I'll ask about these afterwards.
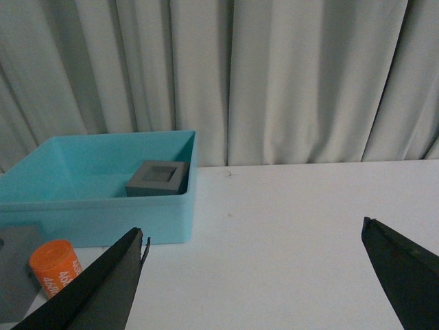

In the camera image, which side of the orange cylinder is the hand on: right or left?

Right.

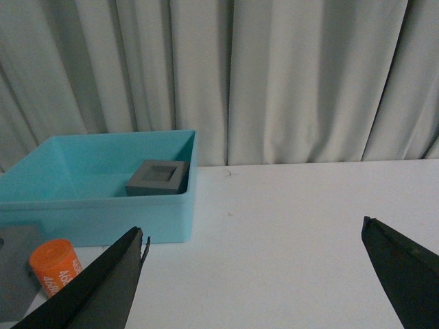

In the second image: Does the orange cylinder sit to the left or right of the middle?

Left.

